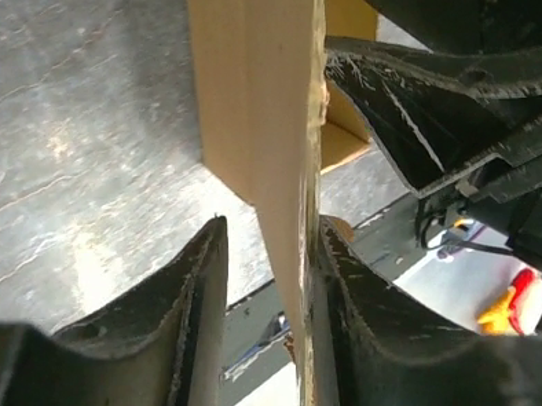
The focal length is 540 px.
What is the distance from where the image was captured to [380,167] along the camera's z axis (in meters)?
0.465

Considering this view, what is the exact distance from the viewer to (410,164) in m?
0.227

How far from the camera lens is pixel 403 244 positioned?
1.854 feet

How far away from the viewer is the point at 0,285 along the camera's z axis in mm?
268

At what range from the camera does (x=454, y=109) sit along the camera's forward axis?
19.9 cm

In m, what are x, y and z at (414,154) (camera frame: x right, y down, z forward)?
(0.060, -0.020, 0.226)

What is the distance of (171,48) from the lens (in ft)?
0.877

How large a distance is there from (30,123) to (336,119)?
0.560ft

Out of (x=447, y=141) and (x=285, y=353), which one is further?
(x=285, y=353)

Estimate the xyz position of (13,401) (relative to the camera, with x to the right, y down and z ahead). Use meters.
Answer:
(-0.016, 0.012, 0.035)

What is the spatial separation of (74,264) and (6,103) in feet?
0.331

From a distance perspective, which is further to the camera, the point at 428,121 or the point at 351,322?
the point at 428,121

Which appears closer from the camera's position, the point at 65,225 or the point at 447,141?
the point at 447,141

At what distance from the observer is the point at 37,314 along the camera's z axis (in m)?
0.292

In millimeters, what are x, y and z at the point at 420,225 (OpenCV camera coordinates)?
(155, 22, 562)

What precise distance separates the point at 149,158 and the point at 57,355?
25.9 cm

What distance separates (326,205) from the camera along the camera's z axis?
43.7cm

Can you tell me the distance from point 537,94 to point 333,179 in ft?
0.865

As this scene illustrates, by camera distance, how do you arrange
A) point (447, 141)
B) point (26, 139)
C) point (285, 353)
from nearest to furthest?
point (447, 141)
point (26, 139)
point (285, 353)

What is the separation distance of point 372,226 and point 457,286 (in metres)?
0.319

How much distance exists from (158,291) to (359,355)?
4.3 centimetres

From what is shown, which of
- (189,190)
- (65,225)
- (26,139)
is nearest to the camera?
(26,139)

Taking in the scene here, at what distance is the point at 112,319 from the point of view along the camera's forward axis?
0.079 meters
